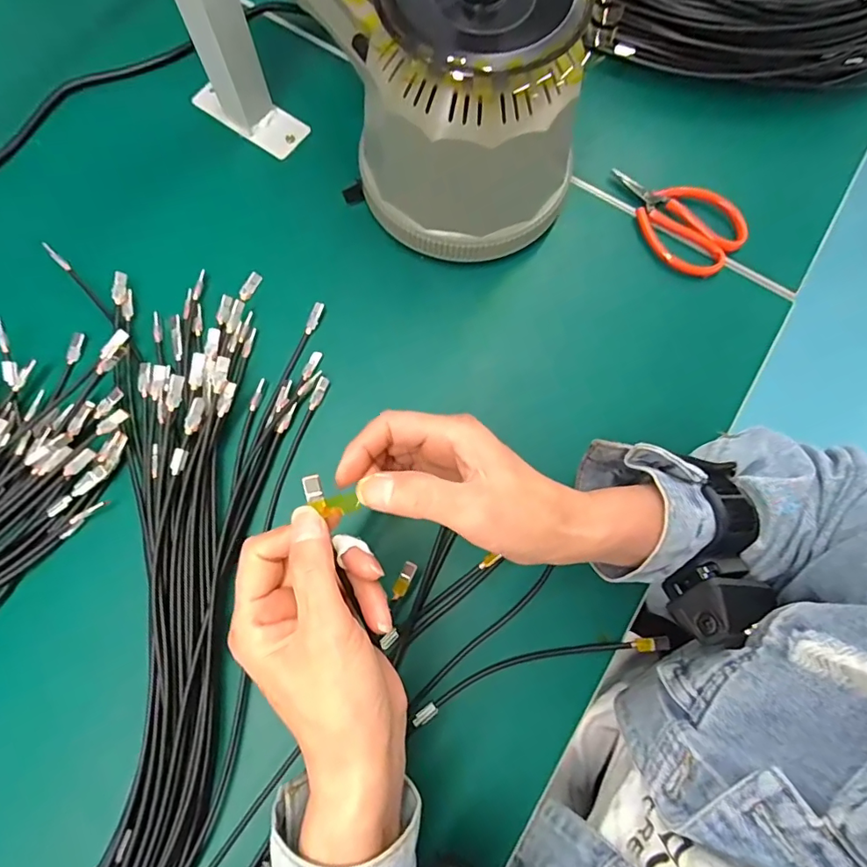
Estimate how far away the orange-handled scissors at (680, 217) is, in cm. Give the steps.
Edges: (611, 170), (746, 241)
Physical size across the view ≈ 12.0 cm
Apparent size = sqrt((746 - 611)^2 + (241 - 170)^2) = 153 px
Focal length ≈ 500 px
Depth = focal length * physical size / apparent size = 500 * 12.0 / 153 = 39.2 cm
